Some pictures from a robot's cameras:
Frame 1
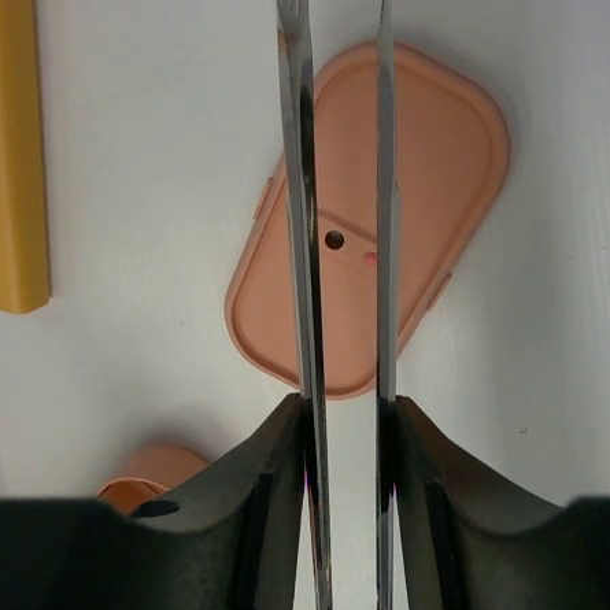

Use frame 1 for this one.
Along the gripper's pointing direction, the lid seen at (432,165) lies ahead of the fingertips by 14 centimeters.
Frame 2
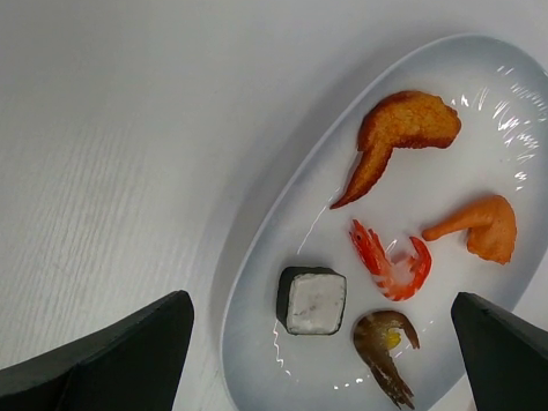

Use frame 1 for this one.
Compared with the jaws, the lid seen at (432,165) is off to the right.
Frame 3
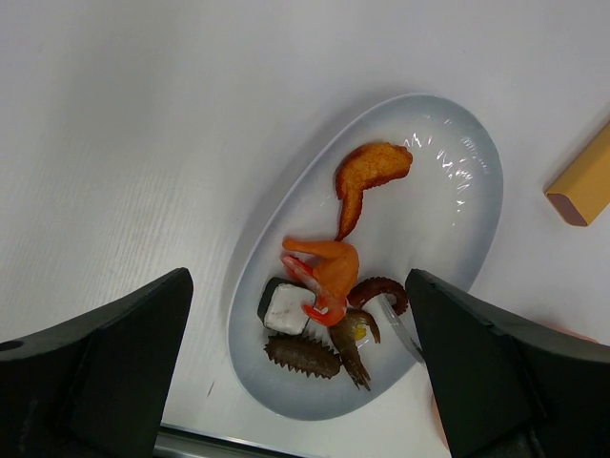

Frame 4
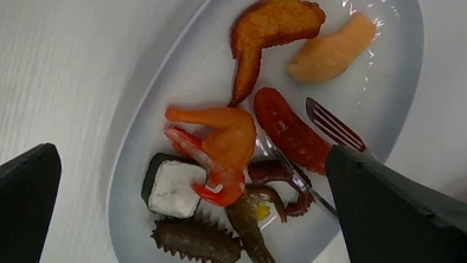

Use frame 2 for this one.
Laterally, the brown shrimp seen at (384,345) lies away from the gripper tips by 4 centimeters to the right.
